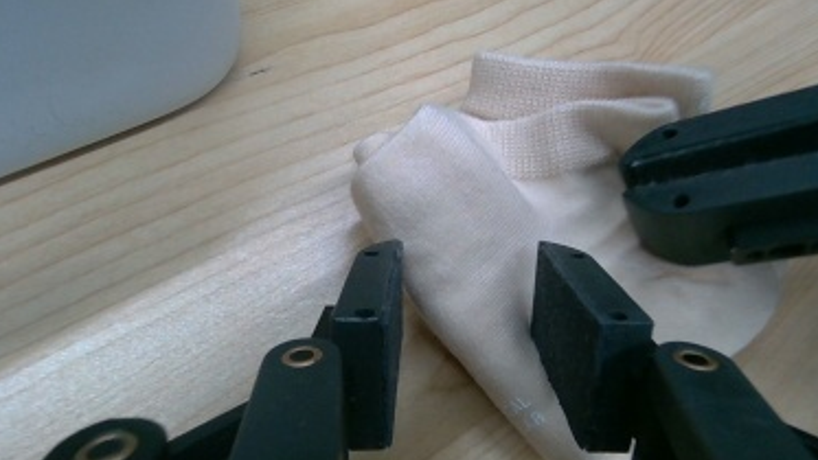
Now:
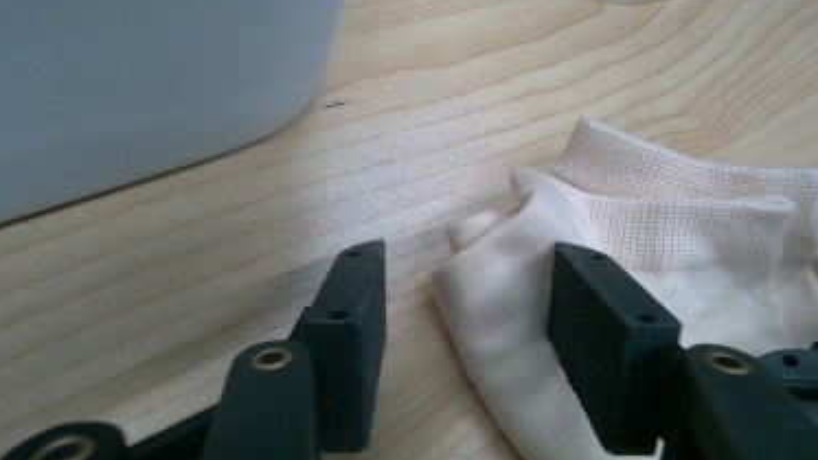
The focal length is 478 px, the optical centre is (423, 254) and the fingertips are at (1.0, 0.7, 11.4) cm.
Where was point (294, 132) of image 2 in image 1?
[222, 98]
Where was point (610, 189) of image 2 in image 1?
[512, 112]
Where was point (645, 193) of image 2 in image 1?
[542, 108]
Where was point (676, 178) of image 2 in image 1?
[567, 87]
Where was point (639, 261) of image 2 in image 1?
[540, 171]
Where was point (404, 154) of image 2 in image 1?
[326, 106]
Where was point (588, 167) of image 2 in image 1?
[489, 96]
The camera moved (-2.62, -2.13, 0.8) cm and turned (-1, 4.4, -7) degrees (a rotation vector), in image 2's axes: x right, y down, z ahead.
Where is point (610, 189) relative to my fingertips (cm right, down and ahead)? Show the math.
Same point in image 1: (512, 112)
Lens distortion: small
Without the rotation = (512, 112) rotated by (1, -4.4, 7) degrees = (492, 114)
Disparity in x = 492 - 610 = -118 px
Pixels from centre = 492 - 423 = 69 px
Depth = (focal length * move right - pixels from centre * move ahead) / disparity = (478 * (-2.62) - 69 * 0.8) / (-118) = (-1252.36 - 55.2) / (-118) = -1307.56 / (-118) = 11.1 cm
Right of the camera = (x - centre x) * depth / focal length = (610 - 423) * 11.1 / 478 = 4.3 cm
Down from the camera = (y - centre y) * depth / focal length = (189 - 254) * 11.1 / 478 = -1.5 cm
Offset = (right, down, depth) - fingertips = (4.3, -1.5, 11.1) - (1.0, 0.7, 11.4) = (3.3, -2.2, -0.3) cm
If I closed now, would that point be between the fingertips? no
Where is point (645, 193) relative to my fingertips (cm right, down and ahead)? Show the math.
Same point in image 1: (542, 108)
Lens distortion: small
Without the rotation = (542, 108) rotated by (1, -4.4, 7) degrees = (521, 115)
Disparity in x = 521 - 645 = -124 px
Pixels from centre = 521 - 423 = 98 px
Depth = (focal length * move right - pixels from centre * move ahead) / disparity = (478 * (-2.62) - 98 * 0.8) / (-124) = (-1252.36 - 78.4) / (-124) = -1330.76 / (-124) = 10.7 cm
Right of the camera = (x - centre x) * depth / focal length = (645 - 423) * 10.7 / 478 = 5.0 cm
Down from the camera = (y - centre y) * depth / focal length = (193 - 254) * 10.7 / 478 = -1.4 cm
Offset = (right, down, depth) - fingertips = (5.0, -1.4, 10.7) - (1.0, 0.7, 11.4) = (4.0, -2.1, -0.7) cm
If I closed now, would that point be between the fingertips? no
